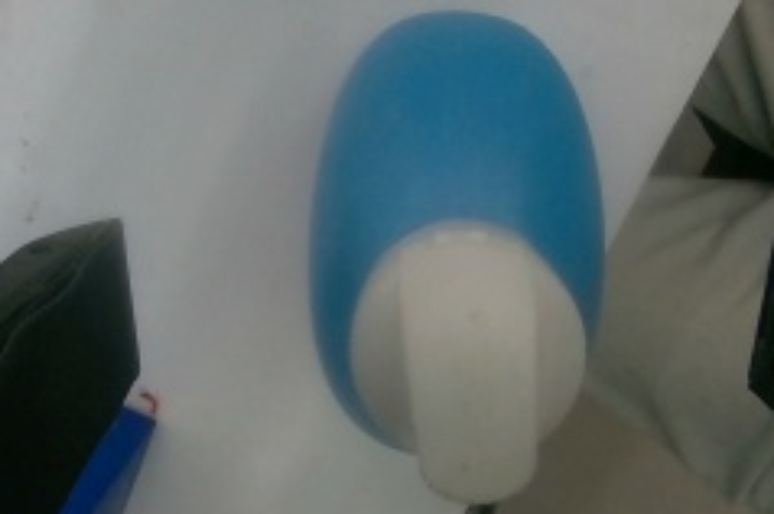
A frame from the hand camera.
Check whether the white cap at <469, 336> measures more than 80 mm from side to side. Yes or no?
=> No
